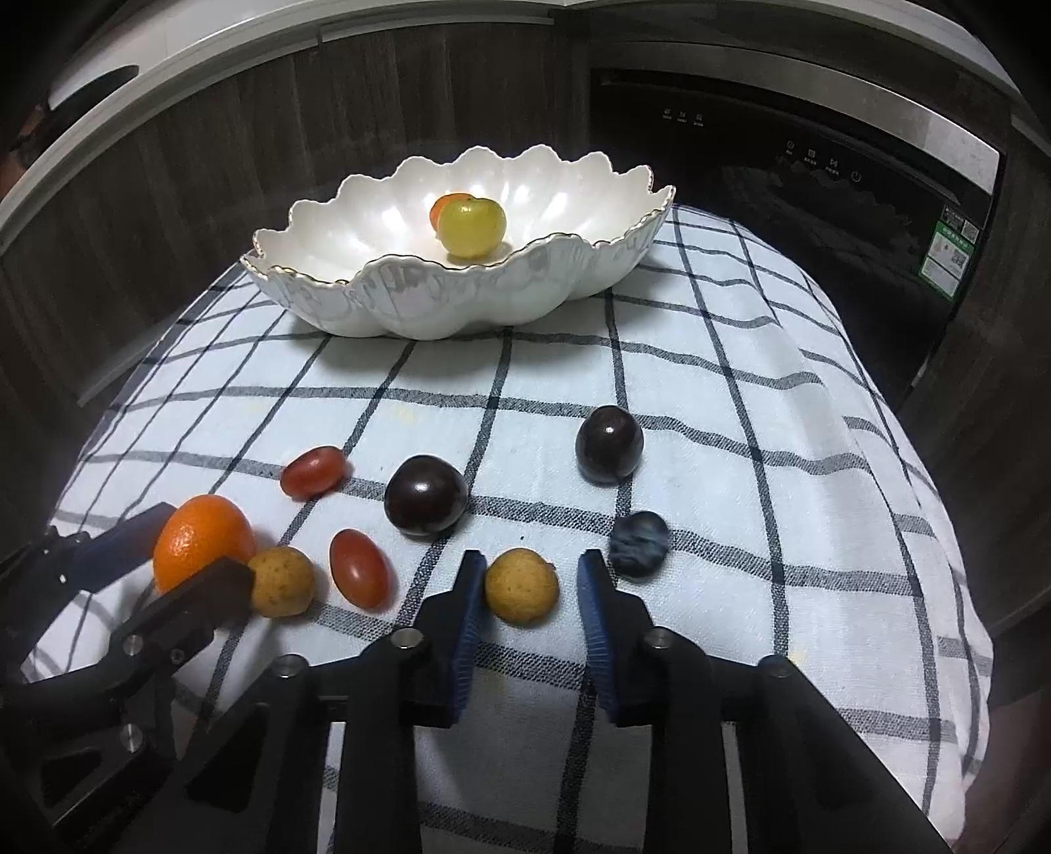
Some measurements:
**Does the width of the blueberry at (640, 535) fall short of 0.3 inches?
A. No B. Yes**
A. No

**In the photo, does the green fruit at (472, 226) lie right or left of the blueberry?
A. left B. right**
A. left

**Which is it for the yellow fruit at (282, 588) to reach the green fruit at (472, 226): farther from the camera, or closer to it?
A. closer B. farther**
B. farther

**Horizontally speaking, does the yellow fruit at (282, 588) need to move left or right to be in the middle of the image?
A. right B. left**
A. right

